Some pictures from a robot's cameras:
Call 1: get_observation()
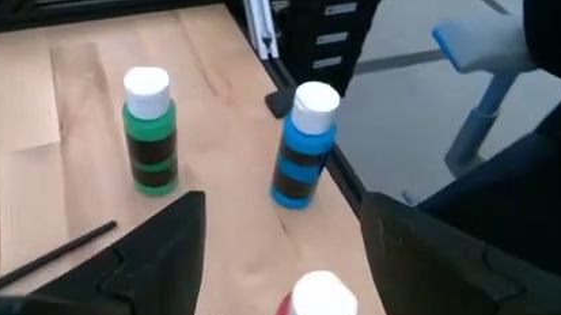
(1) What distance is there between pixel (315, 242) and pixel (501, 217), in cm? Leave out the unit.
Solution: 43.1
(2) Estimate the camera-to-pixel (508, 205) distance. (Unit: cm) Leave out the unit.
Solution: 64.9
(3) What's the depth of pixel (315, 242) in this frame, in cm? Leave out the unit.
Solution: 31.6
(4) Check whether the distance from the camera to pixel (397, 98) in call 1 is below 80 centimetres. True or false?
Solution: False
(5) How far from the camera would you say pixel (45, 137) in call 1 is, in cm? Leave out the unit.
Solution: 33.7
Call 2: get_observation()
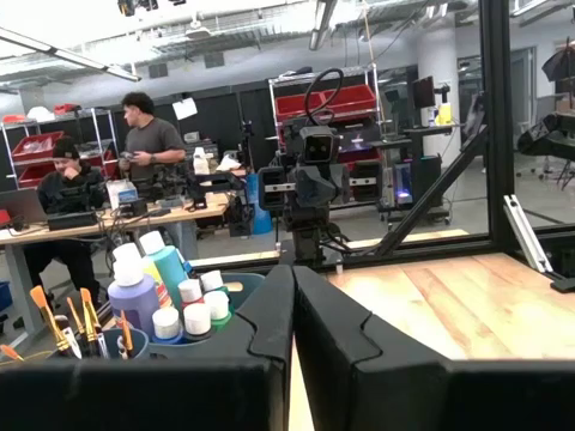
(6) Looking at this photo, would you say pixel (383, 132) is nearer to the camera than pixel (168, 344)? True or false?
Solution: False
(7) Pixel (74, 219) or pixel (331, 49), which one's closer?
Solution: pixel (74, 219)
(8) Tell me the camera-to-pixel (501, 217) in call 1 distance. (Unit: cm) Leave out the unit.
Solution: 64.0
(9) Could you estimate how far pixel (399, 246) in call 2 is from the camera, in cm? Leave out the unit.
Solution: 79.7
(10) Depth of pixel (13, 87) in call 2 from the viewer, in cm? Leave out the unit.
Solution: 441.6
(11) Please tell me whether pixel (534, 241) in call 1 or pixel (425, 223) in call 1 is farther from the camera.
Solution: pixel (534, 241) in call 1
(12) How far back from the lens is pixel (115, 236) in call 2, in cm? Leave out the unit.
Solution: 229.5
